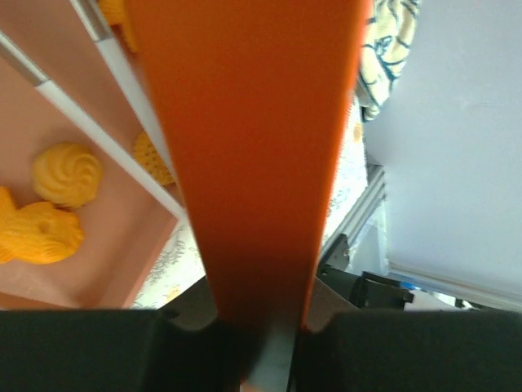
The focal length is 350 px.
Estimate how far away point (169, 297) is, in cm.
32.6
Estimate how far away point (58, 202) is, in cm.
21.1
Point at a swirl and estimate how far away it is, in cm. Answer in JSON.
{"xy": [66, 167], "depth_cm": 20.9}
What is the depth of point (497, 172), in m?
0.626
